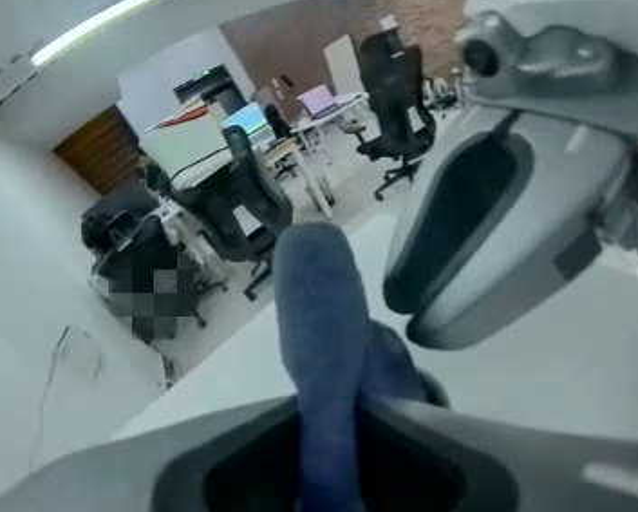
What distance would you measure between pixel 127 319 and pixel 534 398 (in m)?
2.526

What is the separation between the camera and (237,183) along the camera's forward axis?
1358 mm

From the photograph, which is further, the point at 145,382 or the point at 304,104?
the point at 304,104

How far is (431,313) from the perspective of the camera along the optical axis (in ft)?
0.317

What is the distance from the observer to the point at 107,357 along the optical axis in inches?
41.90

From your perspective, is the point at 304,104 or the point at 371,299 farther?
the point at 304,104

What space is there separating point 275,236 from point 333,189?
146.4 centimetres

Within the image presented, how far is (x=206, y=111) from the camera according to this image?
107.0cm

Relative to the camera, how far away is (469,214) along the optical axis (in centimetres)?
13.2

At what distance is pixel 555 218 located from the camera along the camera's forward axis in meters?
0.066

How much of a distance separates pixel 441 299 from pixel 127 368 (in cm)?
156.7

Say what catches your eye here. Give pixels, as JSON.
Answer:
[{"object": "cloth", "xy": [331, 348]}]

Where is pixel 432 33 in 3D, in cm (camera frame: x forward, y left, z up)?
(354.7, -185.5, 364.3)

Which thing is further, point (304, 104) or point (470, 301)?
point (304, 104)

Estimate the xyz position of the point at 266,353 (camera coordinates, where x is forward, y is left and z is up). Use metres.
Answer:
(0.344, 0.069, -0.129)

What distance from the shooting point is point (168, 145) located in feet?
3.462

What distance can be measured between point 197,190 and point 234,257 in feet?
1.398

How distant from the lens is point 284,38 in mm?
4476
